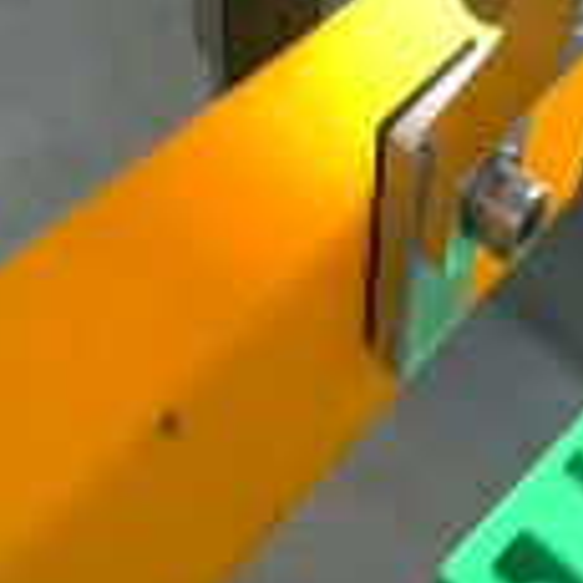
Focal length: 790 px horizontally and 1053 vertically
the point at (433, 357) vs the point at (215, 413), which is further away
=> The point at (433, 357).
Does the point at (230, 326) appear deeper in the image than the point at (560, 332)? Answer yes or no.
=> No.
camera to the point at (311, 291) distance pls
=> Roughly 11.5 cm.
Compute the norm of the vector from the point at (230, 326) to the point at (560, 332).
=> Roughly 51.0 cm.
Camera distance of the point at (185, 372)?
=> Roughly 10.1 cm.
what is distance of the point at (301, 215) to the camera
=> Roughly 11.5 cm.
